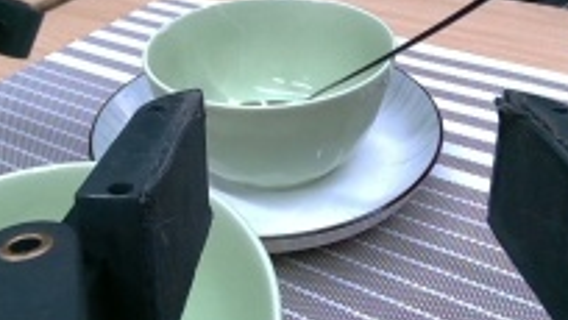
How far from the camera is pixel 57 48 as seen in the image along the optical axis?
0.461 meters

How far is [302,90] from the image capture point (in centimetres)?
34.4

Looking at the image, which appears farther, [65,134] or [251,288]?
[65,134]

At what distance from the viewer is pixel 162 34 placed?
303mm

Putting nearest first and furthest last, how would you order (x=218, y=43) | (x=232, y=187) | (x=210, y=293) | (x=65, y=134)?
1. (x=210, y=293)
2. (x=232, y=187)
3. (x=218, y=43)
4. (x=65, y=134)

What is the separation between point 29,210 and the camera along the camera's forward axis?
7.54 inches

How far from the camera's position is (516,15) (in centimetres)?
48.6

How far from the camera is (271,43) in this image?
1.127 ft

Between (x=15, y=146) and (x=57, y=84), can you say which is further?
(x=57, y=84)

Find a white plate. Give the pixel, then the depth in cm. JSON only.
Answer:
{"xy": [382, 173], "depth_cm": 30.8}

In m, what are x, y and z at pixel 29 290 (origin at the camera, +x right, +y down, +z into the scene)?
(-0.026, 0.013, 0.062)

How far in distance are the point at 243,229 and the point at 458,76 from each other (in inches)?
11.11

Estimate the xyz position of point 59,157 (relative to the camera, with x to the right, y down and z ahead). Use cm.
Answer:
(-12.6, -0.2, 34.6)

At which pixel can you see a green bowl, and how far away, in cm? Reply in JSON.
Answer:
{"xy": [265, 76], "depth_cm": 34.8}

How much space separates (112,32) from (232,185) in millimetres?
238

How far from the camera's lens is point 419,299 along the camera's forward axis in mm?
255

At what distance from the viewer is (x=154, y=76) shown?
268mm

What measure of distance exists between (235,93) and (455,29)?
21.2 centimetres

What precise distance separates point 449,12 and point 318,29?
20.5 cm
